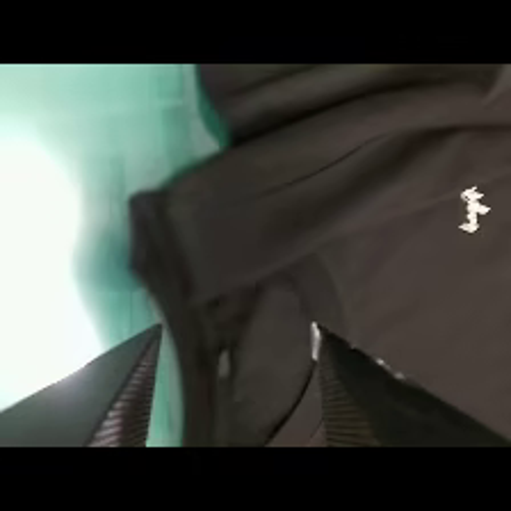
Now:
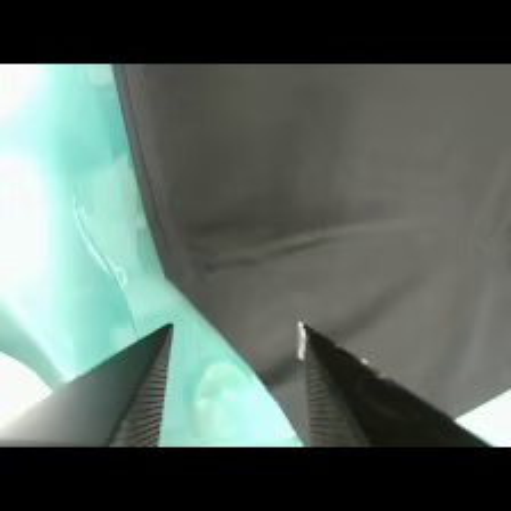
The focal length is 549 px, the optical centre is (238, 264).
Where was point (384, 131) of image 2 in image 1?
out of view
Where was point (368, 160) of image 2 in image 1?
out of view
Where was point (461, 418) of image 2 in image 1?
out of view
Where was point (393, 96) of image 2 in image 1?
out of view
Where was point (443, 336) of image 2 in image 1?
out of view
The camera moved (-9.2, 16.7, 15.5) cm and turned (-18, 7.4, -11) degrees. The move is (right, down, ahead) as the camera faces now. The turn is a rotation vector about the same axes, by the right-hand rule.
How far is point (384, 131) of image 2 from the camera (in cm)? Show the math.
Same point in image 1: out of view, so can't triangulate
Depth ≈ 28.0 cm
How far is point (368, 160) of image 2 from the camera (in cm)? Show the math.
Same point in image 1: out of view, so can't triangulate
Depth ≈ 28.5 cm
